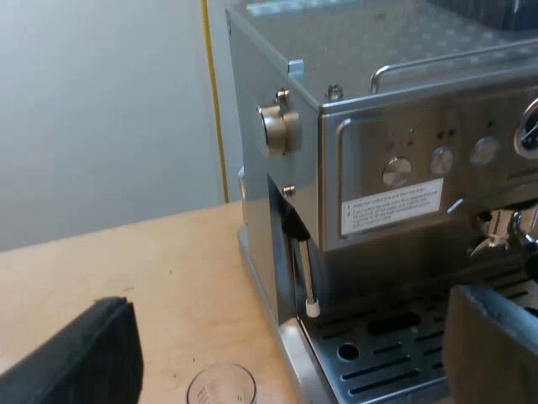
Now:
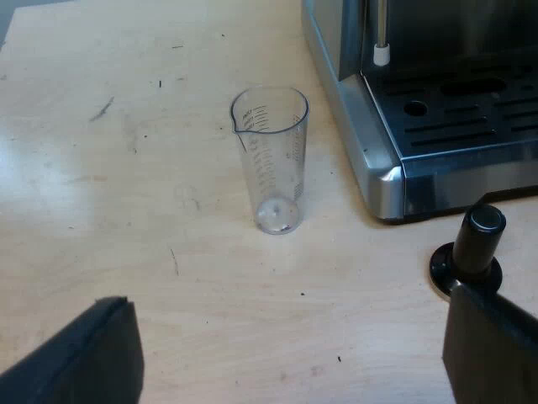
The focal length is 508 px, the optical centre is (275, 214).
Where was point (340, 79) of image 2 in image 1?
[280, 324]
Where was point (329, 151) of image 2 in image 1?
[278, 388]
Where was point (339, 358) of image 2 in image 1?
out of view
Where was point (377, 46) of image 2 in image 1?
[307, 302]
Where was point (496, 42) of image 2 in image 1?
[406, 278]
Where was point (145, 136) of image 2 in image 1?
hidden
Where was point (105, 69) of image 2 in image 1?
[59, 320]
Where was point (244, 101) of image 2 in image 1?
[197, 383]
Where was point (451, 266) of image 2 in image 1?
out of view
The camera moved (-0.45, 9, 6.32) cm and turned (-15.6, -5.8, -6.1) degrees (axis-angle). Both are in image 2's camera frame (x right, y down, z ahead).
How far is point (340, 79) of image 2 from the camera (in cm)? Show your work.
In image 1: (280, 324)
Lens distortion: small
With the camera's turn undone = (280, 324) rotated by (15.6, 5.8, 6.1) degrees = (327, 187)
Disparity in y = 187 − 79 = 108 px
Pixels from centre = 187 − 214 = -27 px
Depth = (focal length × move down − pixels from centre × move ahead) ÷ disparity = (508 × 9 − (-27) × 6.32) ÷ 108 = (4572 − (-170.64)) ÷ 108 = 4742.64 ÷ 108 = 43.9 cm
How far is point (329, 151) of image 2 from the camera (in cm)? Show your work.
In image 1: (278, 388)
Lens distortion: small
With the camera's turn undone = (278, 388) rotated by (15.6, 5.8, 6.1) degrees = (318, 246)
Disparity in y = 246 − 151 = 95 px
Pixels from centre = 246 − 214 = 32 px
Depth = (focal length × move down − pixels from centre × move ahead) ÷ disparity = (508 × 9 − 32 × 6.32) ÷ 95 = (4572 − 202.24) ÷ 95 = 4369.76 ÷ 95 = 46.0 cm
